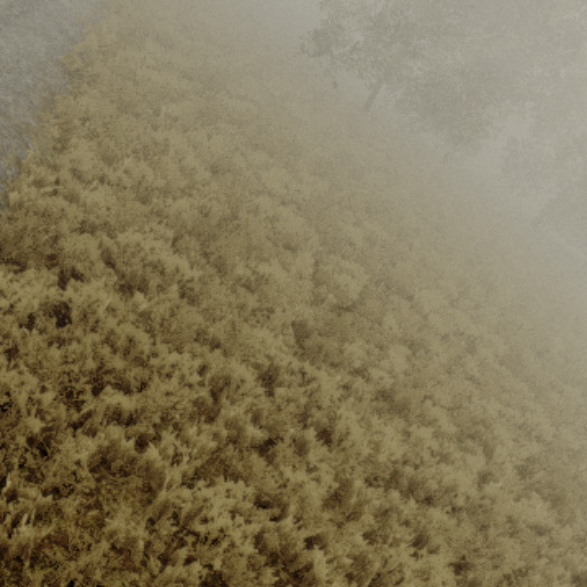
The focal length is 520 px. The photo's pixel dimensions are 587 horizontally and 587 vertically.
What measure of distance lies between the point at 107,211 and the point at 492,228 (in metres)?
22.6

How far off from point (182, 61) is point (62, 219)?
9.98m

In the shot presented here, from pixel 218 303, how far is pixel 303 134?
11.7 meters

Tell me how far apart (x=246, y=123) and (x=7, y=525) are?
42.4 feet

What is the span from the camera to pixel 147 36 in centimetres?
1682

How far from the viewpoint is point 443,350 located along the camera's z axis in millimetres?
9772

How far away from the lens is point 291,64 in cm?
2921

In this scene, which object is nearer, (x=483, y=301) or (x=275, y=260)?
(x=275, y=260)

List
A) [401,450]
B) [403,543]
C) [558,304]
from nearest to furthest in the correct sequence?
[403,543] < [401,450] < [558,304]

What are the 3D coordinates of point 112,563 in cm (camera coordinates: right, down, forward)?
(-131, 195, 363)

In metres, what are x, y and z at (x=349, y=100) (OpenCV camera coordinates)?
(3.16, -10.64, 30.42)

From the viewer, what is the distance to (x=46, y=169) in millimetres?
7592

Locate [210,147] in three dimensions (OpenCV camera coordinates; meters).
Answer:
(-1.81, -3.12, 11.82)

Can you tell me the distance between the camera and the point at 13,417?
3979 mm

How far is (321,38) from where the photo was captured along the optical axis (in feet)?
79.3

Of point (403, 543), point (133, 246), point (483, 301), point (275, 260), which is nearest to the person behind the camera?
point (403, 543)

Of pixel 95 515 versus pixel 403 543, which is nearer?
pixel 95 515

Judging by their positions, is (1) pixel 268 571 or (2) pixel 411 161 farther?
(2) pixel 411 161

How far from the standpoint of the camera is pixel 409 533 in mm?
5684

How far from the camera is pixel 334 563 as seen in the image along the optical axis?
14.9 ft

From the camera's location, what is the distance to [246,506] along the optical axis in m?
4.56

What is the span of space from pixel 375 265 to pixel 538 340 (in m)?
5.76

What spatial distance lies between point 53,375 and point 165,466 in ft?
4.09
